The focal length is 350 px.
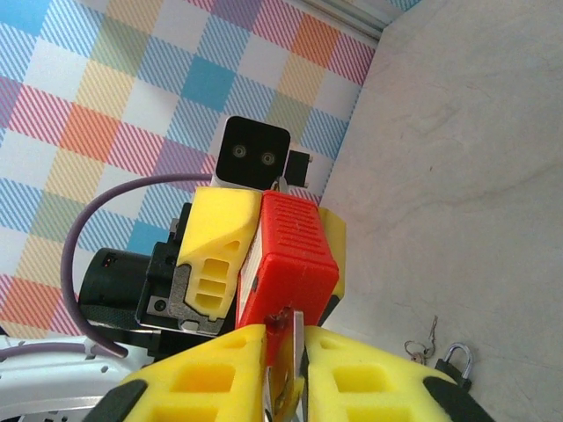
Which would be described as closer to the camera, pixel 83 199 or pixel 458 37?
pixel 458 37

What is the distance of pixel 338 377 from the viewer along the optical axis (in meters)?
0.07

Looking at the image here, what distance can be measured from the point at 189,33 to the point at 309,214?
0.69 m

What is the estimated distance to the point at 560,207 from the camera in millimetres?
254

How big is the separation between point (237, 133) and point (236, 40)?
1.893 ft

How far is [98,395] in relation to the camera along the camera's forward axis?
28.4 centimetres

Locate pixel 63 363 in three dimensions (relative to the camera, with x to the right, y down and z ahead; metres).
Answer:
(-0.182, 0.129, 0.292)

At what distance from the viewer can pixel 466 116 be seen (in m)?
0.38

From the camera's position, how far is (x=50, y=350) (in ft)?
1.00

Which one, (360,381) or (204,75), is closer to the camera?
(360,381)

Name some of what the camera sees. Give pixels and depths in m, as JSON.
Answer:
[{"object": "red padlock", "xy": [295, 251], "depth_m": 0.090}, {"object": "key", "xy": [290, 364], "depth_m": 0.082}]

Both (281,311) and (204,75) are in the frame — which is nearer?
(281,311)

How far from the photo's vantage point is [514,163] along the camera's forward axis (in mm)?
305

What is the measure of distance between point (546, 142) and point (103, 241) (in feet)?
2.29

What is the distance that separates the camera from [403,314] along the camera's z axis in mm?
375

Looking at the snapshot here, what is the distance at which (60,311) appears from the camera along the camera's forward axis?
67.4cm

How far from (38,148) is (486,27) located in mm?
737

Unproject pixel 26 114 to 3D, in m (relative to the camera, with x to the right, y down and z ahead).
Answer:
(-0.460, -0.179, 0.628)
